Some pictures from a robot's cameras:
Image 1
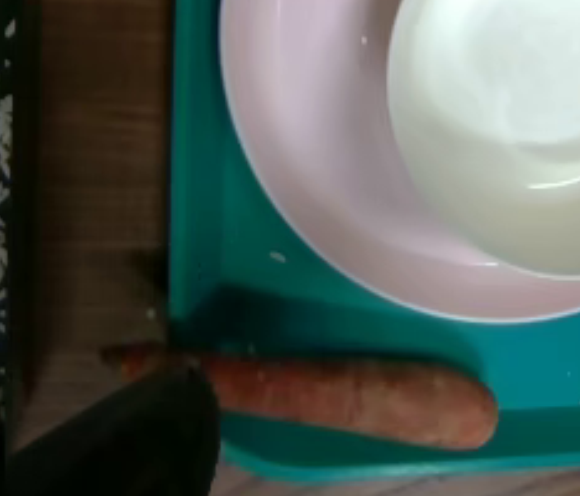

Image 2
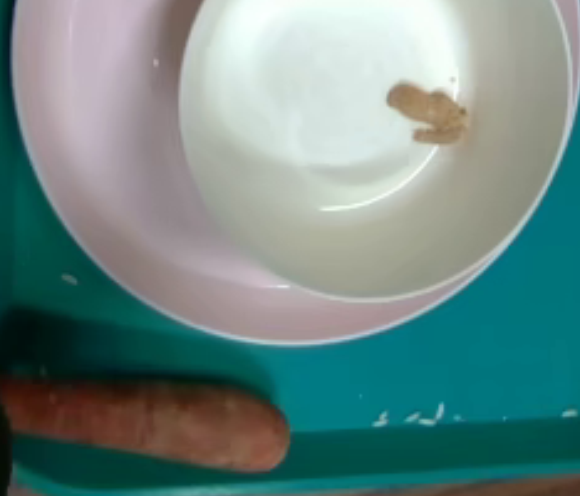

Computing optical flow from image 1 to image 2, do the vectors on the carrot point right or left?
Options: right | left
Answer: left
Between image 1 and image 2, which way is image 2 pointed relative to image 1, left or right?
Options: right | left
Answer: right
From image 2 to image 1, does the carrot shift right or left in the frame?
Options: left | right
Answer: right
